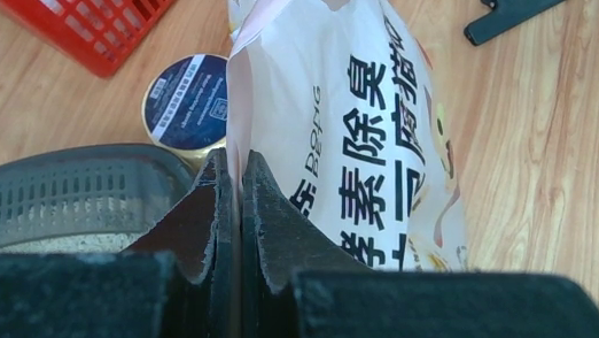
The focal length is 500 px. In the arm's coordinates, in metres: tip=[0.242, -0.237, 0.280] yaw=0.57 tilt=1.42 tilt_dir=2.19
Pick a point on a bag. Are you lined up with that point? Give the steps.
Bag: pixel (335, 110)
Where the gripper would land if it went straight down: (345, 297)
Error right in the image ≈ 0.027 m (measured in the arm's xy plane; from this camera angle, the point appears left of the landing spot)
Error up in the image ≈ 0.035 m
Image right, in the arm's axes = (cos(yaw), sin(yaw)) = (cos(0.57), sin(0.57)) = (0.842, 0.540)
Image up, in the arm's axes = (-sin(yaw), cos(yaw)) = (-0.540, 0.842)
Move = error right × image right + error up × image up = 0.027 × (0.842, 0.540) + 0.035 × (-0.540, 0.842) = (0.004, 0.044) m
Target = tip + move = (0.242, -0.237) + (0.004, 0.044) = (0.246, -0.193) m
Length of the move = √(0.004² + 0.044²) = 0.044 m
Lined up (within 0.02 m)? 0.044 ≥ 0.02, so no
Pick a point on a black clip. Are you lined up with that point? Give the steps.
Black clip: pixel (518, 1)
Where the gripper would land if it went straight down: (345, 297)
Error right in the image ≈ 0.173 m
Error up in the image ≈ 0.235 m
Image right, in the arm's axes = (cos(yaw), sin(yaw)) = (cos(0.57), sin(0.57)) = (0.842, 0.540)
Image up, in the arm's axes = (-sin(yaw), cos(yaw)) = (-0.540, 0.842)
Move = error right × image right + error up × image up = 0.173 × (0.842, 0.540) + 0.235 × (-0.540, 0.842) = (0.019, 0.291) m
Target = tip + move = (0.242, -0.237) + (0.019, 0.291) = (0.261, 0.054) m
Length of the move = √(0.019² + 0.291²) = 0.292 m
Lined up (within 0.02 m)? 0.292 ≥ 0.02, so no
